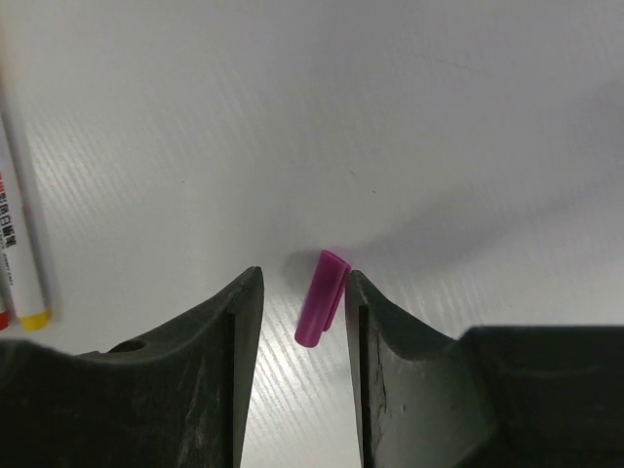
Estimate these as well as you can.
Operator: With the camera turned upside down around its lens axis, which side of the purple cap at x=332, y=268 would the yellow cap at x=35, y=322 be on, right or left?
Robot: right
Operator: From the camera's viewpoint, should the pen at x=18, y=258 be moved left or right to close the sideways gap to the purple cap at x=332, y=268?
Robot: right
